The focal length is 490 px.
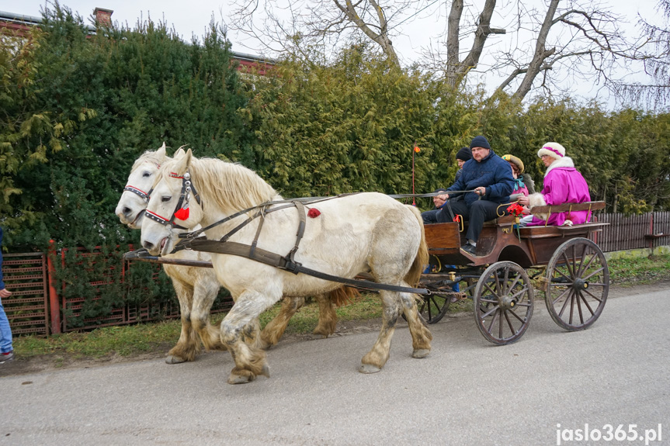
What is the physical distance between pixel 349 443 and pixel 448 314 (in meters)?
4.15

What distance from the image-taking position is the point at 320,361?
4.84 meters

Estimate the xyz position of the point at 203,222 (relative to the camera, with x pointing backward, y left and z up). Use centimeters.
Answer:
(-409, 109, 1)

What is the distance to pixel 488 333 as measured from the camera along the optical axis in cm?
507

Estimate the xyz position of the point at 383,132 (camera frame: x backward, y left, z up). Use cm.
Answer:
(-787, -77, 146)

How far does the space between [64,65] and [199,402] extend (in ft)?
13.6

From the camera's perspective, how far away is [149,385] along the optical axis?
4184mm

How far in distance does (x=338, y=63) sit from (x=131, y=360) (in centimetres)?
631

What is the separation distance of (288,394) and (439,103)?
644 centimetres

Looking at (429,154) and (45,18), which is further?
(429,154)

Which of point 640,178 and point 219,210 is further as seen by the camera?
point 640,178

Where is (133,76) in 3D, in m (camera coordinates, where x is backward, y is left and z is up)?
(-6.10, 2.51, 1.82)

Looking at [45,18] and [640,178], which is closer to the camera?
[45,18]

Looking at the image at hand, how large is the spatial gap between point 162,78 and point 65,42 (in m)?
1.16

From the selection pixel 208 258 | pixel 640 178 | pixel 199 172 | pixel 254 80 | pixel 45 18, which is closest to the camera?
pixel 199 172

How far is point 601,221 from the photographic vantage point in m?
11.8

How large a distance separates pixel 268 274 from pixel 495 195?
2819 mm

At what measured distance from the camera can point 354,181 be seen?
773 cm

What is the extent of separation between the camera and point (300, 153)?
23.4ft

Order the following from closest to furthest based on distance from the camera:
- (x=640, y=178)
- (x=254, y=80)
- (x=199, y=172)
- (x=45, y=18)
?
(x=199, y=172) < (x=45, y=18) < (x=254, y=80) < (x=640, y=178)

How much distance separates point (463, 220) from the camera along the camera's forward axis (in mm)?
5684

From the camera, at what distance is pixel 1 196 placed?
17.5 feet

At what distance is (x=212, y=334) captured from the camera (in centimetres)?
469
